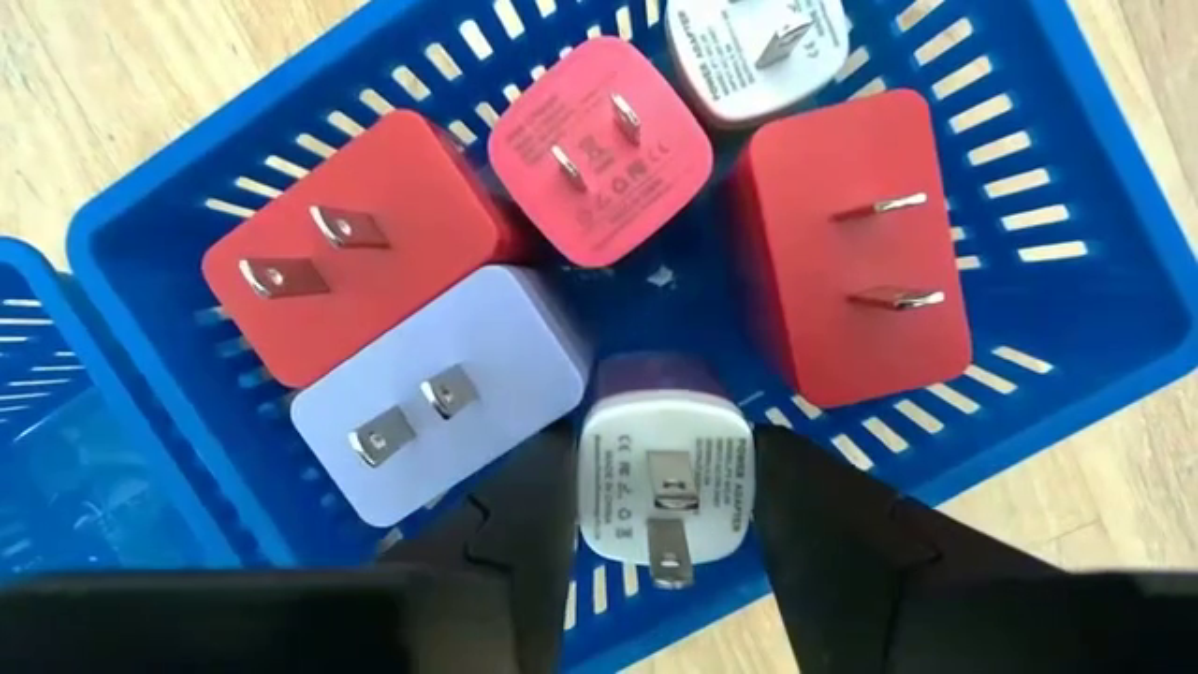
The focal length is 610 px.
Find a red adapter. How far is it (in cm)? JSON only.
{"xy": [852, 244], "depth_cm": 9.3}
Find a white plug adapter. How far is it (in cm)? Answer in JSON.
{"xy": [659, 491], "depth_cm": 9.8}
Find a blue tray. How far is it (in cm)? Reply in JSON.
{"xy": [152, 223], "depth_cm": 10.3}
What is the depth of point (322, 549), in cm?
11.0
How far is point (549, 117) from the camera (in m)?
0.106
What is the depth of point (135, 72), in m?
0.154
